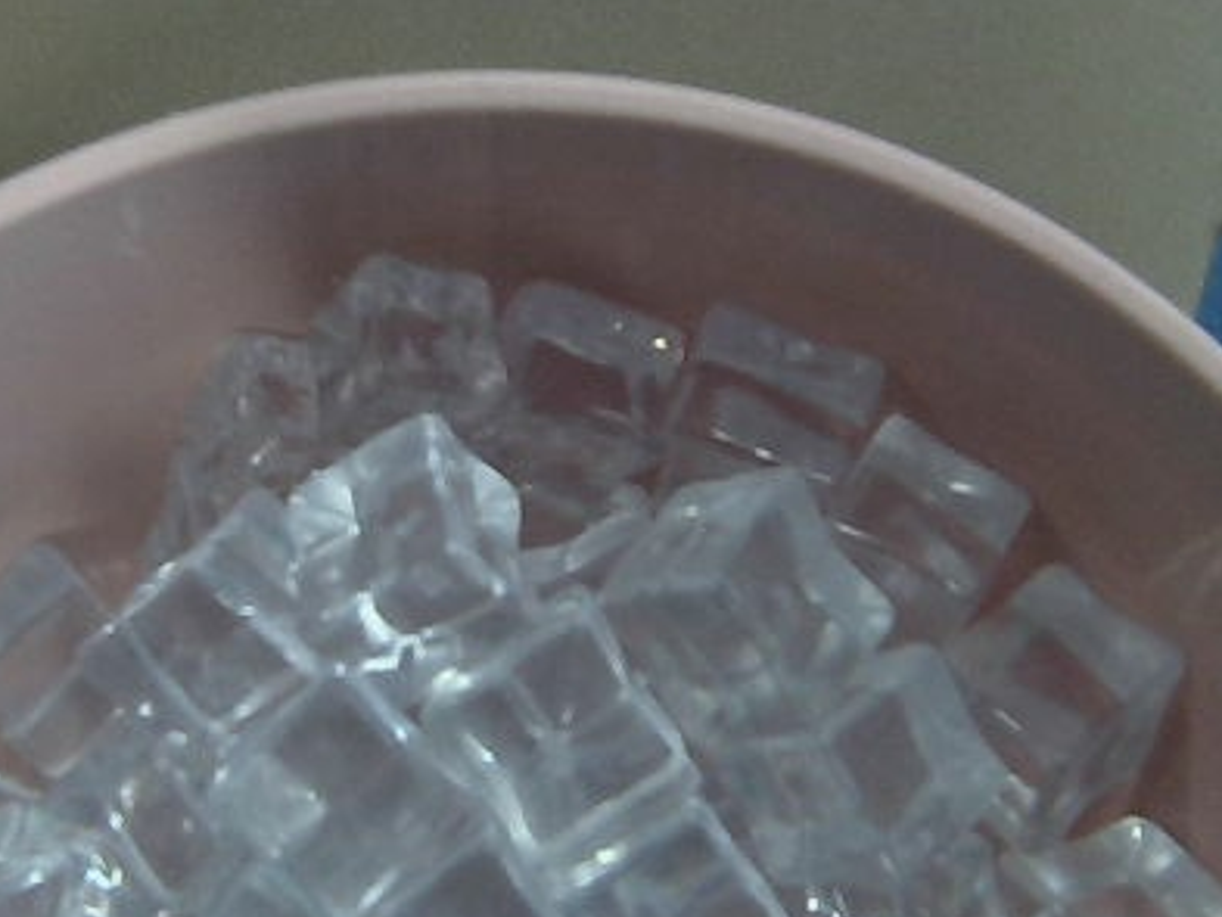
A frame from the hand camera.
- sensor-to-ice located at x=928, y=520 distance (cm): 17.1
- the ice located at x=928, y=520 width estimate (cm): 2.1
